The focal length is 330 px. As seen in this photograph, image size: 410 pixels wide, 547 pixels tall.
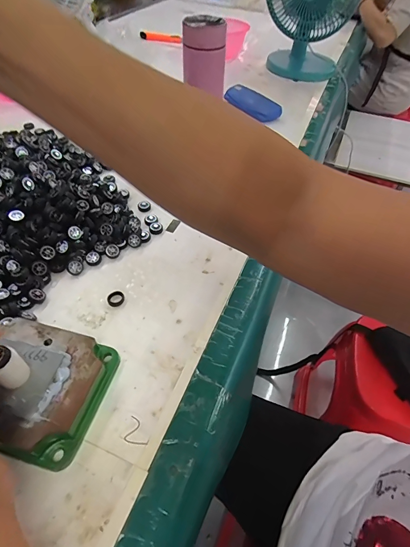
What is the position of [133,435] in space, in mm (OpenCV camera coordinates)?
(-67, 152, 322)

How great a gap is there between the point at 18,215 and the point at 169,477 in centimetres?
35.4

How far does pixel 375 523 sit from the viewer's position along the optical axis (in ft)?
0.759

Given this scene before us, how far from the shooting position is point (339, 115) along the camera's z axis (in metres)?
0.999

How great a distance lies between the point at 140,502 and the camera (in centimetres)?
28.9

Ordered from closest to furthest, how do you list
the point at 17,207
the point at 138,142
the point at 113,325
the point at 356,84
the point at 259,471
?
1. the point at 138,142
2. the point at 113,325
3. the point at 17,207
4. the point at 259,471
5. the point at 356,84

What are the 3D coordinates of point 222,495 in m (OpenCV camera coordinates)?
(0.026, 0.332, 0.512)

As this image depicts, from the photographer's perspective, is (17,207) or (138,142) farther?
(17,207)

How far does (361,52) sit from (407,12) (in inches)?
9.28

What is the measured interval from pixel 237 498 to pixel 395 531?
330 millimetres

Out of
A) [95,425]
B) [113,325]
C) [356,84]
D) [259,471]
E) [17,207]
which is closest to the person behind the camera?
[95,425]

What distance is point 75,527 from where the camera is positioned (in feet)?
0.916

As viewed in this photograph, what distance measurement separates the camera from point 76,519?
0.283 meters

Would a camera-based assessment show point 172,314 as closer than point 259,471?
Yes

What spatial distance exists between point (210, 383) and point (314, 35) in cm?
93.4

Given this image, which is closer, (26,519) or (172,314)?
(26,519)

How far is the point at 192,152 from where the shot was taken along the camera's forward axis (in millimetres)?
198

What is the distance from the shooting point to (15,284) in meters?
0.405

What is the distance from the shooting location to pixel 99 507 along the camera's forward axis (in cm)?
28.8

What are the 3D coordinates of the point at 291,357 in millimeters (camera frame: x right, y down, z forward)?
(325, 312, 1257)

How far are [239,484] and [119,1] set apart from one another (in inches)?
105.99

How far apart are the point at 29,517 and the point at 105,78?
0.334 metres

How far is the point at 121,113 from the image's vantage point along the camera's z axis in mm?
188
